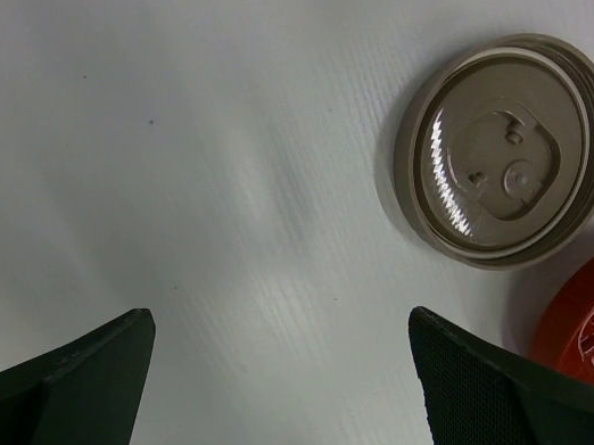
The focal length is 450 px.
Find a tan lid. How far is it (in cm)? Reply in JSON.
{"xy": [508, 137], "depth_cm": 22.9}
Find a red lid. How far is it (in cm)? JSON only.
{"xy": [583, 338], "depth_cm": 24.4}
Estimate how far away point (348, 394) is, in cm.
25.6
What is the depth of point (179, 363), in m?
0.23
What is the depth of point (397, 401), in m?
0.26
